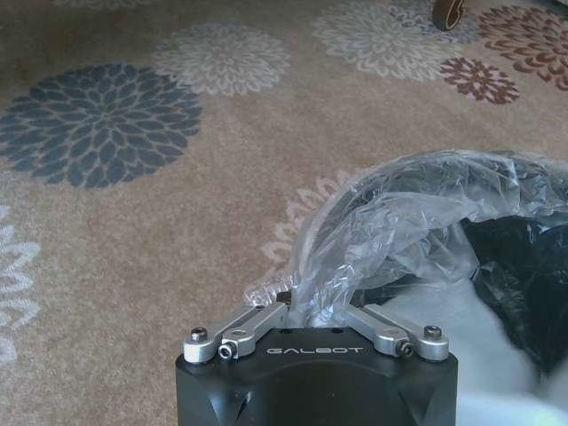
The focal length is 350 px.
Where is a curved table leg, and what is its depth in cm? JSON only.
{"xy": [450, 17], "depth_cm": 106.0}
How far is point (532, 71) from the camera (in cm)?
100.2
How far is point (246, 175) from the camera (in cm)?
64.8
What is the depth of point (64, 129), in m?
0.666
